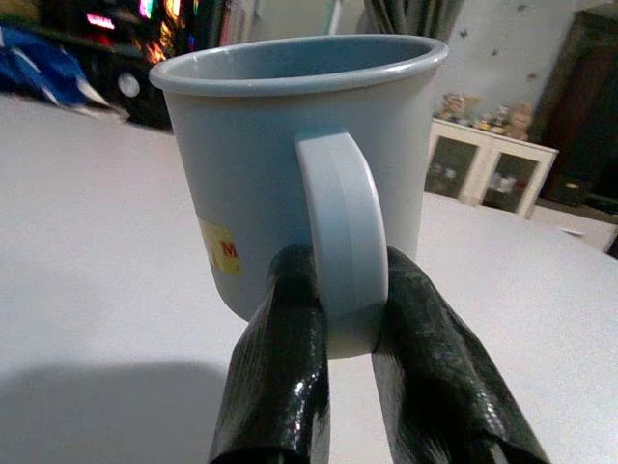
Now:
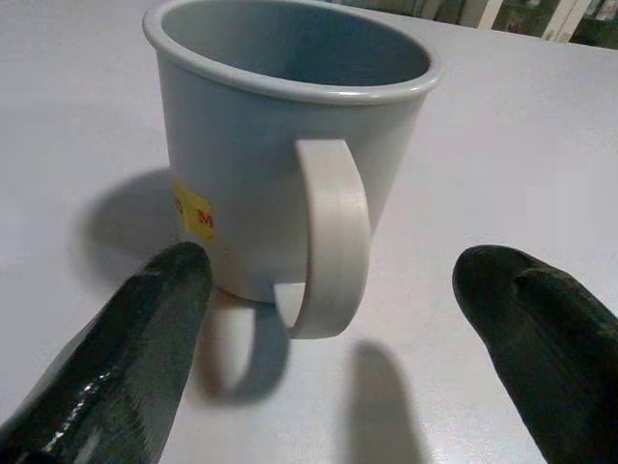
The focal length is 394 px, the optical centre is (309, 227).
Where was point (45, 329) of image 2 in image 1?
[103, 267]
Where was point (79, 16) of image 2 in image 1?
[122, 156]
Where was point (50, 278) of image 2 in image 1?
[105, 253]
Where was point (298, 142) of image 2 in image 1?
moved
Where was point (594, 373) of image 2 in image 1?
on the gripper
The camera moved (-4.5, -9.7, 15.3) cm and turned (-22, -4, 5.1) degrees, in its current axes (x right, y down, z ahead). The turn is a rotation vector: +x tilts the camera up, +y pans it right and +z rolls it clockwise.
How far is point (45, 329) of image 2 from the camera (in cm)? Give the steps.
Same point in image 1: (103, 267)
Lens distortion: small
Corrected for the turn = (103, 267) rotated by (22, 4, -5.1) degrees = (130, 131)
Disparity in y = 131 - 329 = -198 px
Pixels from centre = 131 - 227 = -96 px
Depth = (focal length * move down - pixels from centre * move ahead) / disparity = (394 * (-9.7) - (-96) * 15.3) / (-198) = (-3821.8 - (-1468.8)) / (-198) = -2353 / (-198) = 11.9 cm
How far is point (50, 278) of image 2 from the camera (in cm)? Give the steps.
Same point in image 1: (105, 253)
Lens distortion: small
Corrected for the turn = (105, 253) rotated by (22, 4, -5.1) degrees = (128, 117)
Disparity in y = 117 - 278 = -161 px
Pixels from centre = 117 - 227 = -110 px
Depth = (focal length * move down - pixels from centre * move ahead) / disparity = (394 * (-9.7) - (-110) * 15.3) / (-161) = (-3821.8 - (-1683)) / (-161) = -2138.8 / (-161) = 13.3 cm
